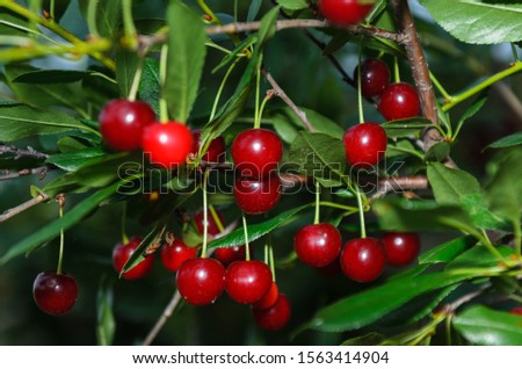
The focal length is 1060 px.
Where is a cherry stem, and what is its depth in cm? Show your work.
Location: (205, 215)
Edges: (204, 257), (205, 169)
Size in the image = √((205 - 204)² + (257 - 169)²) = 88 px
Actual size ≈ 3.6 cm
Distance from the camera = focal length · actual size / size in the image = 1060 · 3.6 / 88 = 43.4 cm
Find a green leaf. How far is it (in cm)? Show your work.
Location: (378, 302)
Edges: (305, 326), (471, 275)
Size in the image = √((471 - 305)² + (326 - 275)²) = 174 px
Actual size ≈ 5.9 cm
Distance from the camera = focal length · actual size / size in the image = 1060 · 5.9 / 174 = 35.9 cm
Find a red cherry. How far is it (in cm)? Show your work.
Location: (124, 123)
Edges: (106, 142), (145, 103)
Size in the image = √((145 - 106)² + (142 - 103)²) = 55 px
Actual size ≈ 1.8 cm
Distance from the camera = focal length · actual size / size in the image = 1060 · 1.8 / 55 = 34.7 cm
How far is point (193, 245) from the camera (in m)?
0.500
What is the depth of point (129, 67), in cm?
41.7
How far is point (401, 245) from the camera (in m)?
0.512
